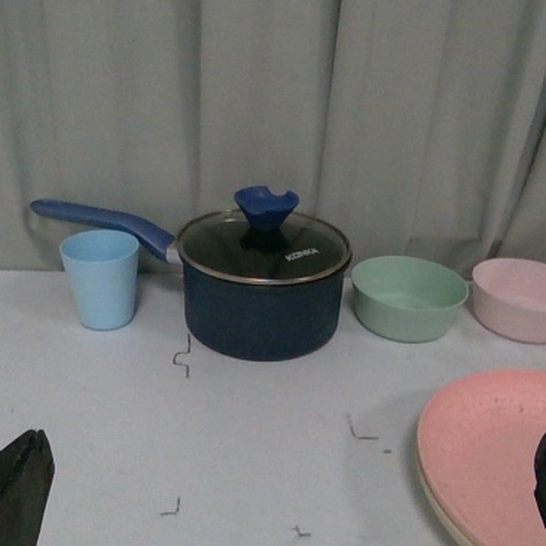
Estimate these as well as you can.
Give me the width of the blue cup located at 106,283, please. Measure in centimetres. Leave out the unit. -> 6.4
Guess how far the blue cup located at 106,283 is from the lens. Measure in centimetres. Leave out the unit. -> 57.1
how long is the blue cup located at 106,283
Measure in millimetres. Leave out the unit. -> 102
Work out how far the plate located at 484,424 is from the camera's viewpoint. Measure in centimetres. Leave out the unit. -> 46.9
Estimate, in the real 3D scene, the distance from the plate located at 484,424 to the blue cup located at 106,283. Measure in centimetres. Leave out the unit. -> 35.5
